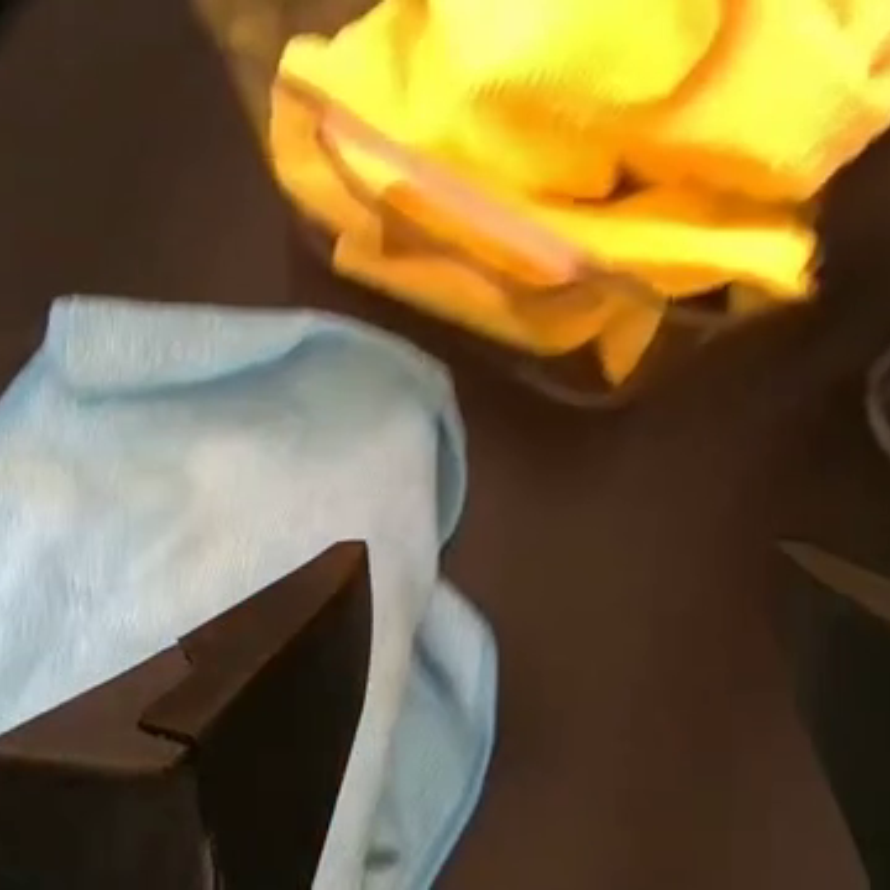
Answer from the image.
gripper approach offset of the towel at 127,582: 4.5 inches
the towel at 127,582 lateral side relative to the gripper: left
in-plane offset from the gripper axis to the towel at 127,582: 4.8 inches left and 2.5 inches down
